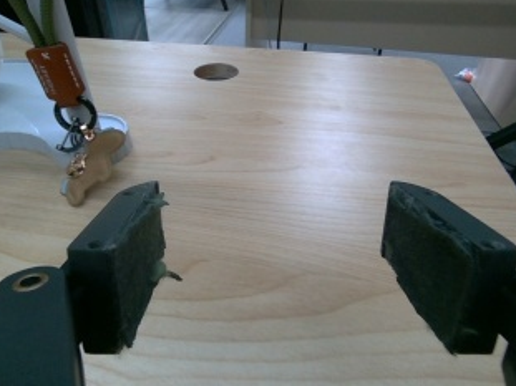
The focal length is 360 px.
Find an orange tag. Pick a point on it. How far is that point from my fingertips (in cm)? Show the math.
Where the fingertips would meet: pixel (273, 207), depth ≈ 11.2 cm
Orange tag: pixel (50, 60), depth ≈ 20.9 cm
Ahead = object depth - fingertip depth = 20.9 - 11.2 = 9.7 cm
Right of the fingertips ≈ -12.2 cm
Down from the fingertips ≈ -8.0 cm
Straight-line distance = √(ahead² + right² + down²) = √(9.7² + (-12.2)² + (-8.0)²) = 17.5 cm
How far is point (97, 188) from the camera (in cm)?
24.4
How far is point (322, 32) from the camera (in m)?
1.41
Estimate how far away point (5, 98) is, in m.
0.32
